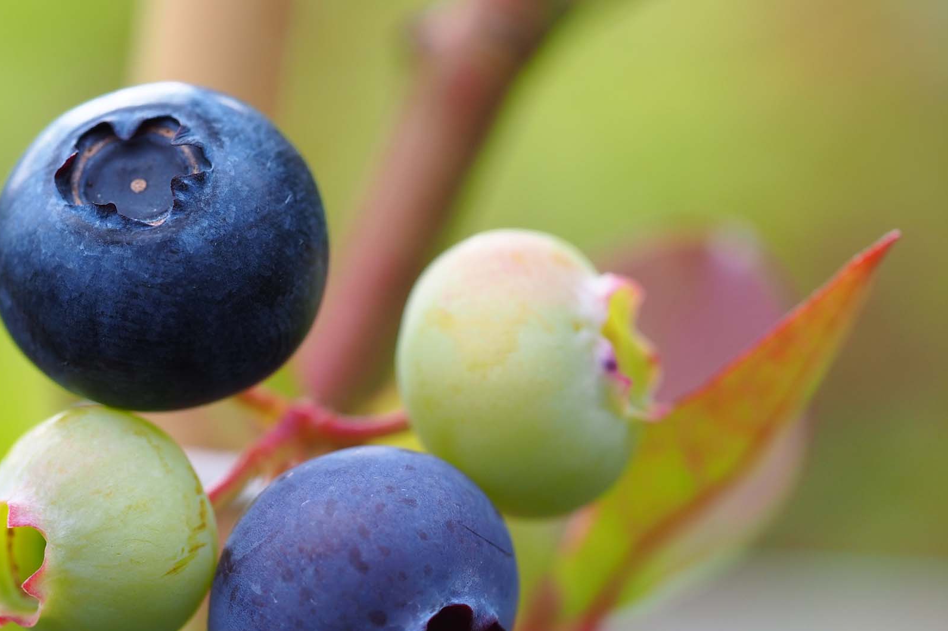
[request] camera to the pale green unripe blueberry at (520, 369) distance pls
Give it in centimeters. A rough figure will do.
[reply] Approximately 7 centimeters
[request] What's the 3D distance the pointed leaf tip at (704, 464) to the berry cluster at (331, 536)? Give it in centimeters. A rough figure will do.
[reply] Approximately 3 centimeters
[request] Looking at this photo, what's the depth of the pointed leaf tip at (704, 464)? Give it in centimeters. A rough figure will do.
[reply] Approximately 8 centimeters
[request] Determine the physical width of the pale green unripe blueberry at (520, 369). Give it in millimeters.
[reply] Approximately 13 millimeters
